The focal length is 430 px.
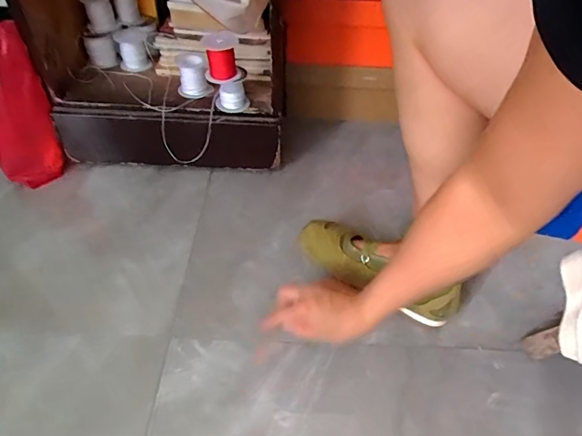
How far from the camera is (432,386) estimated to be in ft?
1.768

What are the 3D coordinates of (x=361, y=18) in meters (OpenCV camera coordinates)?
(0.125, -0.353, 0.768)

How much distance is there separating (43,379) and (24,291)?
0.446 feet

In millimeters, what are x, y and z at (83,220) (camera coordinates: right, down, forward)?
(-341, 5, 721)

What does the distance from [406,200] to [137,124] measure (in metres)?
0.482

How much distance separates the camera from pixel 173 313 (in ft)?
1.990

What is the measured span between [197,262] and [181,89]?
0.295 m

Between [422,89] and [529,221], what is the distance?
0.181 metres

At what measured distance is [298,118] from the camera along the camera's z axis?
2.898 feet

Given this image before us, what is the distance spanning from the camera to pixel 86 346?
578 mm

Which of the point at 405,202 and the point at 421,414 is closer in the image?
the point at 421,414

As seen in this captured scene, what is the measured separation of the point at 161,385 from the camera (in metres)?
0.534

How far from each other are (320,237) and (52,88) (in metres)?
0.489

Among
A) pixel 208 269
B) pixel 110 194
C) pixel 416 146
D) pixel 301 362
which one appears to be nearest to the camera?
pixel 416 146

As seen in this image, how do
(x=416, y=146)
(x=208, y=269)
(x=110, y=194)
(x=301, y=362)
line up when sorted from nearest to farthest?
(x=416, y=146) < (x=301, y=362) < (x=208, y=269) < (x=110, y=194)

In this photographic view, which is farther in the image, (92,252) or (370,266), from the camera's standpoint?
(92,252)

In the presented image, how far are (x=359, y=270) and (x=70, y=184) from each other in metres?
0.527

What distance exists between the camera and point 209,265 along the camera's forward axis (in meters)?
0.667

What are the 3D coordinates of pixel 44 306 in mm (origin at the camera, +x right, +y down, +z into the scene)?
(-342, 124, 608)

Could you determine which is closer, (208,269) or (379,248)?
(379,248)

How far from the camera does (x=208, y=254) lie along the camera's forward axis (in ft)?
2.256

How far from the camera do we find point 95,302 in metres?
0.617

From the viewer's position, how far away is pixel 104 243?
684mm
